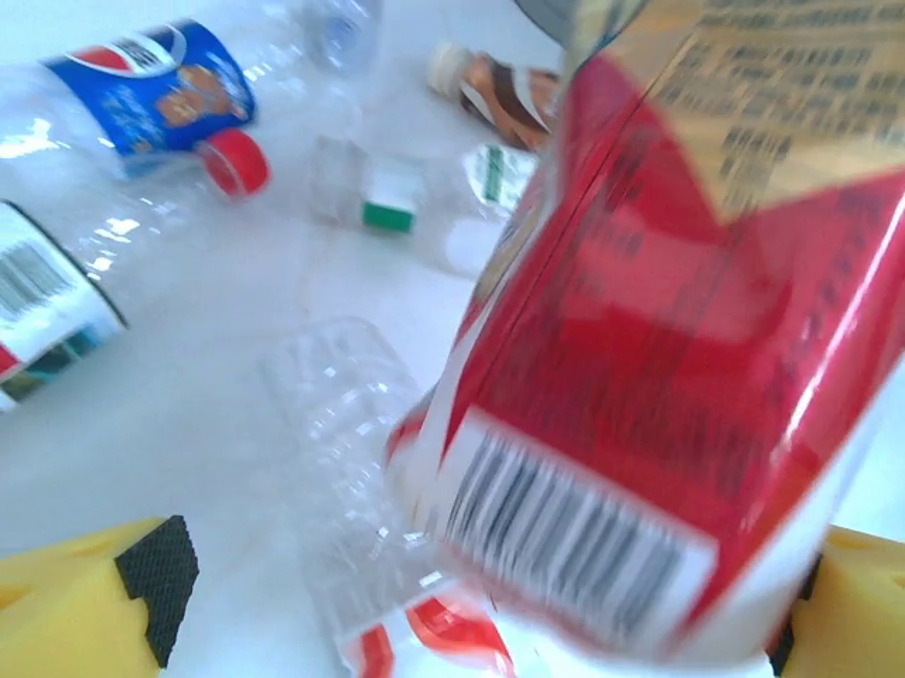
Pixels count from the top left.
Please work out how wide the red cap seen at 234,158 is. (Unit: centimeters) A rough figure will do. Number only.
3

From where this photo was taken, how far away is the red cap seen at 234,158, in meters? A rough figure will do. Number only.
0.26

